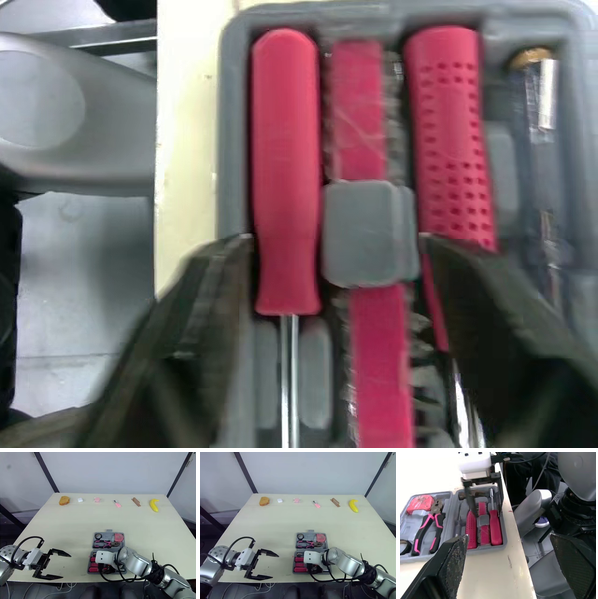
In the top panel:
Looking through the camera, the dotted red handle near 448,140 is about 11.1 cm away.
For the smooth red screwdriver handle near 285,168, the width is 2.2 cm.
Measured along its longest side, the smooth red screwdriver handle near 285,168 is about 8.7 cm.
The distance between the lens and the smooth red screwdriver handle near 285,168 is 11.2 cm.
